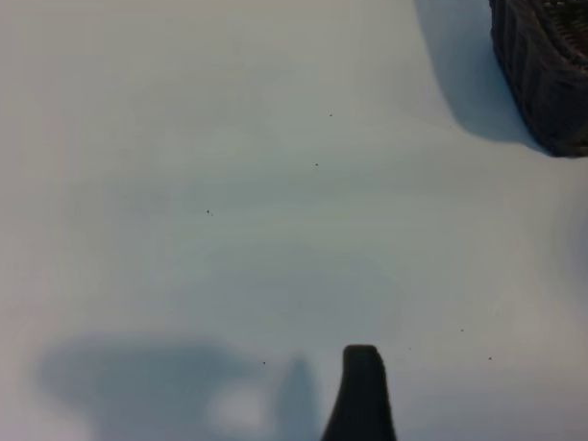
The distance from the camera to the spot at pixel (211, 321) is 30.7 centimetres.
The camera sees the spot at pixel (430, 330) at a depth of 30.4 centimetres.
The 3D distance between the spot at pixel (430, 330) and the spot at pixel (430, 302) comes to 1.8 centimetres.
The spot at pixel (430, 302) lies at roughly 31.3 centimetres from the camera.
